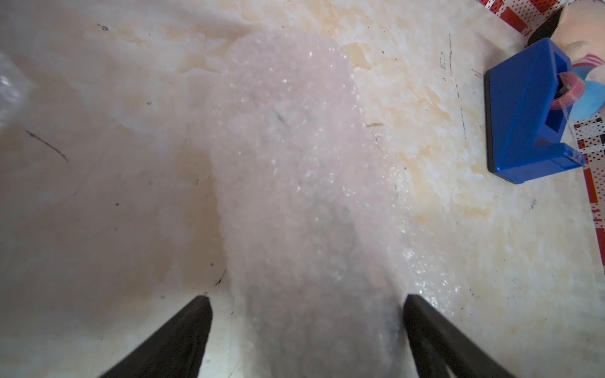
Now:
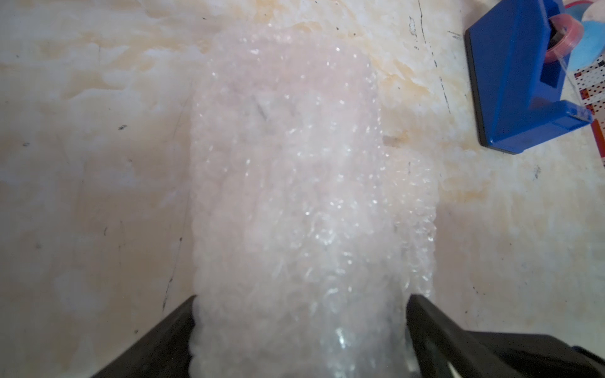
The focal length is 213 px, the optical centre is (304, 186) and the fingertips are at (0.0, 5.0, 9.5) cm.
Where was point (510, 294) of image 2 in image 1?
[500, 302]
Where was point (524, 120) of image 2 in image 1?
[528, 154]
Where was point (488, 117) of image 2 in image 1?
[498, 148]
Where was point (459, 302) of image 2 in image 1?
[457, 299]
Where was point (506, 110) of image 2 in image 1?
[514, 144]
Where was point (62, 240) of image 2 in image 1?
[167, 182]
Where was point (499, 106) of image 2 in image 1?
[508, 140]
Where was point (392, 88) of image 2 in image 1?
[421, 109]
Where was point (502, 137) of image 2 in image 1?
[508, 166]
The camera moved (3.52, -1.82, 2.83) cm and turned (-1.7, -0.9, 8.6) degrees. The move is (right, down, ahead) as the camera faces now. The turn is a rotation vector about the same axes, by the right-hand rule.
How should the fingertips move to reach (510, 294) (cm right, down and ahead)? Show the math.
Match in image 1: (500, 302)
Lens distortion: small
Corrected for the turn = (500, 302) rotated by (1.7, 0.9, -8.6) degrees = (518, 265)
Parallax in y = 265 - 294 = -29 px
Pixels from centre = 265 - 186 = 79 px
Depth = (focal length * move down - pixels from centre * move ahead) / parallax = (213 * (-1.82) - 79 * 2.83) / (-29) = (-387.66 - 223.57) / (-29) = -611.23 / (-29) = 21.1 cm
Right of the camera ≈ 20.5 cm
Down from the camera ≈ 10.1 cm
From the fingertips = (right, down, depth) - fingertips = (20.5, 10.1, 21.1) - (0.0, 5.0, 9.5) = (20.5, 5.1, 11.6) cm
Between the fingers? no
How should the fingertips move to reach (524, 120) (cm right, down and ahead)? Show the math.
Match in image 1: (528, 154)
Lens distortion: small
Corrected for the turn = (528, 154) rotated by (1.7, 0.9, -8.6) degrees = (529, 113)
Parallax in y = 113 - 120 = -7 px, too small to triangulate
Estimated depth ≈ 20.2 cm
Right of the camera ≈ 21.0 cm
Down from the camera ≈ -6.0 cm
From the fingertips = (right, down, depth) - fingertips = (21.0, -6.0, 20.2) - (0.0, 5.0, 9.5) = (21.0, -11.0, 10.7) cm
Between the fingers? no
